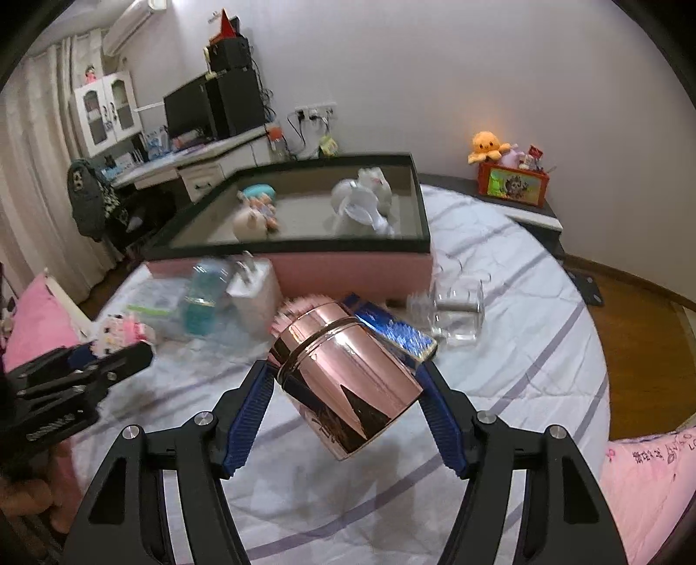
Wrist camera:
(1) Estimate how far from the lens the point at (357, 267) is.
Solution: 0.190m
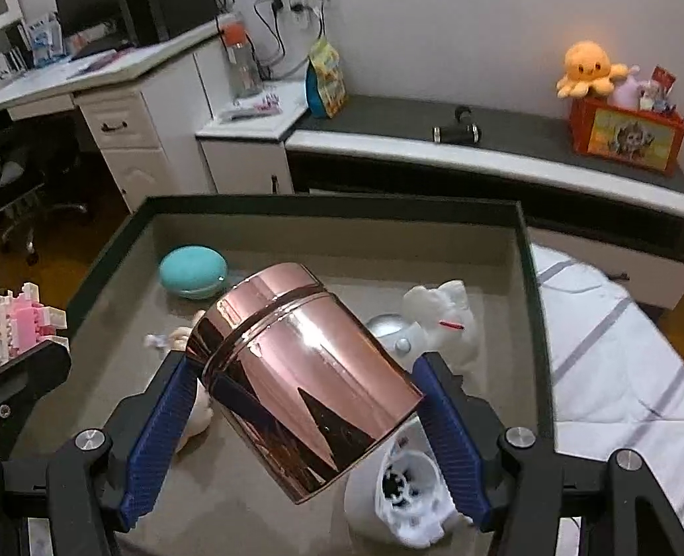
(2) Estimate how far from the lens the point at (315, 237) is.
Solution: 0.283m
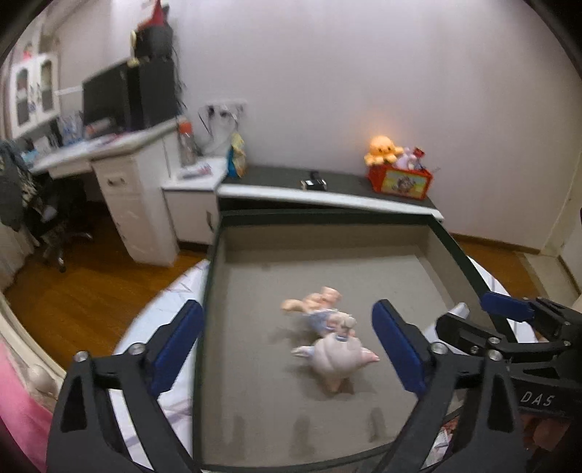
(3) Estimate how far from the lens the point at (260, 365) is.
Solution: 0.163m
